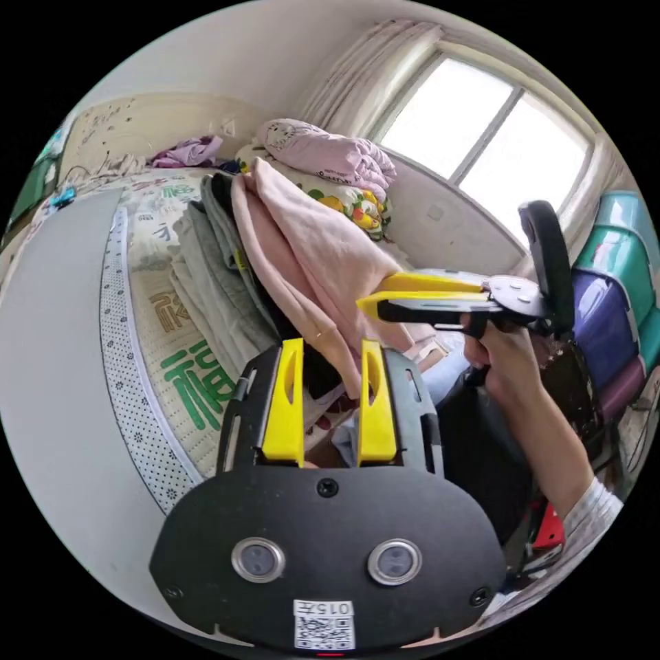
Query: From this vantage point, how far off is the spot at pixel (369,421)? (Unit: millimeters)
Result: roughly 71 mm
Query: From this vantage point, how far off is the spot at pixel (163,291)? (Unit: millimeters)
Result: roughly 257 mm
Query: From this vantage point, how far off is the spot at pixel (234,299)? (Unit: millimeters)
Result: roughly 239 mm
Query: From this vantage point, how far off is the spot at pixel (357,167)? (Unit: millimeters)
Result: roughly 672 mm
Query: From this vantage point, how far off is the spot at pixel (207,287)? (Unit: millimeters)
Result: roughly 250 mm
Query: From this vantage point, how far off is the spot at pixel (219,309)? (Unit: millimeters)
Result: roughly 239 mm
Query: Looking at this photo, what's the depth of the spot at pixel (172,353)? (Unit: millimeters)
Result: roughly 215 mm
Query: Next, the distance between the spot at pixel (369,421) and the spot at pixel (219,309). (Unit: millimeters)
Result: roughly 250 mm
